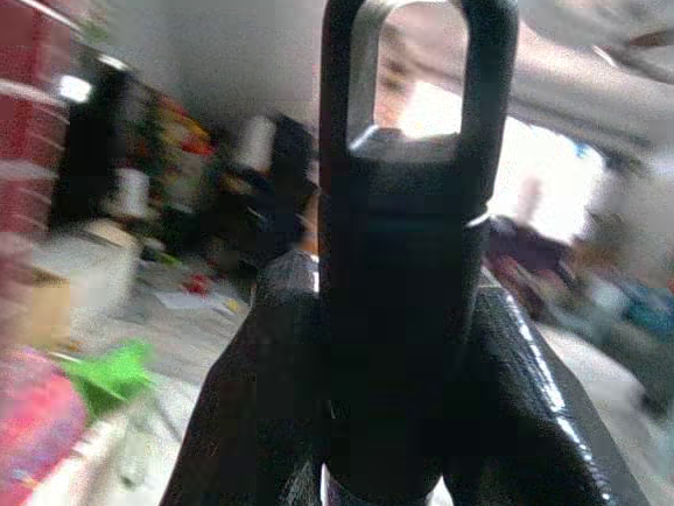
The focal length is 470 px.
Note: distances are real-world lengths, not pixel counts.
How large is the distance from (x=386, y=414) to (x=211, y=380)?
0.026m

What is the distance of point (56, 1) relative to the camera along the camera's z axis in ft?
0.940

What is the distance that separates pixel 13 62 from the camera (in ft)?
0.857

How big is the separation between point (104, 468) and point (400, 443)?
94.3 cm

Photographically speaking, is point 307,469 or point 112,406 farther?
point 112,406

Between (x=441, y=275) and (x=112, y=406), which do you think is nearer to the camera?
(x=441, y=275)

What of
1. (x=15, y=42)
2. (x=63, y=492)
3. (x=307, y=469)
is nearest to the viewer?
(x=307, y=469)

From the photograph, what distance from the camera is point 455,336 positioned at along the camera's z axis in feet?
0.204

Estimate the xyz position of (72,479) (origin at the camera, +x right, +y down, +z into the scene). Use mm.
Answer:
(-391, 335, 703)

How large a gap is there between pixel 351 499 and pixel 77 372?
0.861 meters

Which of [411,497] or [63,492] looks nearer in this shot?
[411,497]

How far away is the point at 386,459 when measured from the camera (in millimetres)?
72

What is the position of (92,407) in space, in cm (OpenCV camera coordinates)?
(-40.1, 25.3, 77.7)

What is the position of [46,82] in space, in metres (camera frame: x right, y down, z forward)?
(-0.182, -0.107, 0.292)

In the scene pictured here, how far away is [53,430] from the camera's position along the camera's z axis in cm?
65.3

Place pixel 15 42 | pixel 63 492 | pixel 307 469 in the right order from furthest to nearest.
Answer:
pixel 63 492, pixel 15 42, pixel 307 469

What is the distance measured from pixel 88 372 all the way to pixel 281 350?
34.21 inches

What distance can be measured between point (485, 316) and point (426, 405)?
1.5 cm

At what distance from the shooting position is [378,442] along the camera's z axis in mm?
70

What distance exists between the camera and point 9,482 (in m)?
0.582

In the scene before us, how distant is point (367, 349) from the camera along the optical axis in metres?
0.064

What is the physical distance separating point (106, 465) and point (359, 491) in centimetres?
94.5

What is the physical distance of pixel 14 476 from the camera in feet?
1.930
